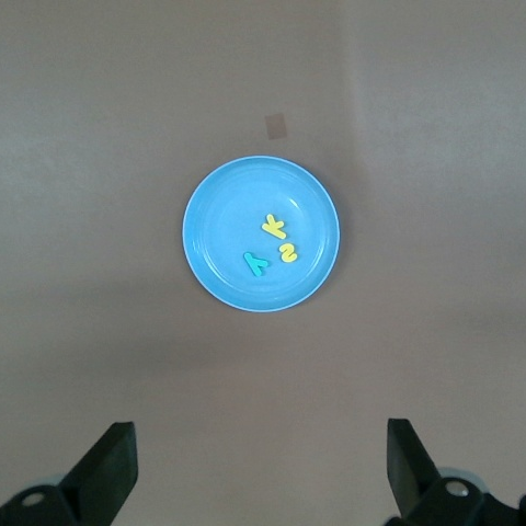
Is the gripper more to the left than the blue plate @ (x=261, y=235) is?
No
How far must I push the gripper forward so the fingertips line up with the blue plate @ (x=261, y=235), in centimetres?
39.7
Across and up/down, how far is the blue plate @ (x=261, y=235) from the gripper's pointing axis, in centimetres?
left: 2.8 / up: 7.0
